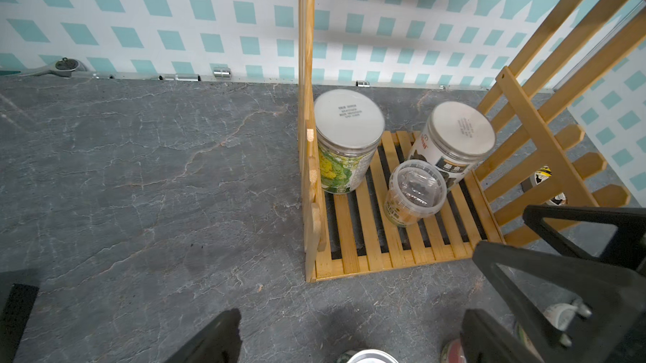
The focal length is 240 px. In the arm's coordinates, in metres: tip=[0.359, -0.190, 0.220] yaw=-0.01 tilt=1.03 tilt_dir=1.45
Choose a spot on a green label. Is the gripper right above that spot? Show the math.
Green label: pixel (341, 170)
Where the gripper would land: (316, 340)
Error right in the picture ≈ 0.013 m
Error up in the picture ≈ 0.160 m
Picture right, in the arm's axes = (cos(yaw), sin(yaw)) = (cos(-0.01), sin(-0.01)) = (1.000, -0.010)
Picture up, in the arm's axes = (-sin(yaw), cos(yaw)) = (0.010, 1.000)
Move = error right * picture right + error up * picture up = 0.013 * (1.000, -0.010) + 0.160 * (0.010, 1.000) = (0.015, 0.160) m
New position = tip + move = (0.359, -0.190) + (0.015, 0.160) = (0.374, -0.030) m
Length of the move = sqrt(0.015^2 + 0.160^2) = 0.161 m
Lined up (within 0.02 m)? 0.161 >= 0.02, so no
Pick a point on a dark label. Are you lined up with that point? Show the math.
Dark label: pixel (452, 169)
Where the gripper would land: (316, 340)
Error right in the picture ≈ 0.153 m
Error up in the picture ≈ 0.172 m
Picture right, in the arm's axes = (cos(yaw), sin(yaw)) = (cos(-0.01), sin(-0.01)) = (1.000, -0.010)
Picture up, in the arm's axes = (-sin(yaw), cos(yaw)) = (0.010, 1.000)
Move = error right * picture right + error up * picture up = 0.153 * (1.000, -0.010) + 0.172 * (0.010, 1.000) = (0.155, 0.170) m
New position = tip + move = (0.359, -0.190) + (0.155, 0.170) = (0.514, -0.020) m
Length of the move = sqrt(0.155^2 + 0.170^2) = 0.230 m
Lined up (within 0.02 m)? 0.230 >= 0.02, so no
